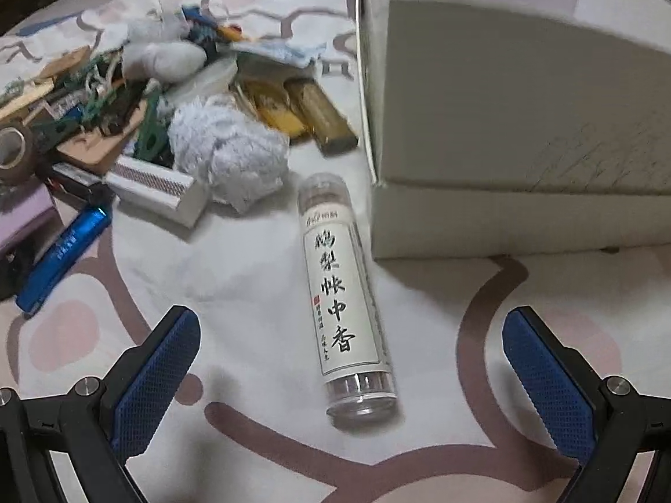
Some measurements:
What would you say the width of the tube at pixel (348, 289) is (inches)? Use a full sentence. The width of the tube at pixel (348, 289) is 0.9 inches.
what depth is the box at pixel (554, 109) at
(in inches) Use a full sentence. In camera coordinates, the box at pixel (554, 109) has a depth of 3.9 inches.
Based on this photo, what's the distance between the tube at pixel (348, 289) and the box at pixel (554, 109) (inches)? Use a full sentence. A string stretched from the tube at pixel (348, 289) to the box at pixel (554, 109) would measure 3.7 inches.
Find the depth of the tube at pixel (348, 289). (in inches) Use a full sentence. Along the camera's viewing axis, the tube at pixel (348, 289) is 4.9 inches out.
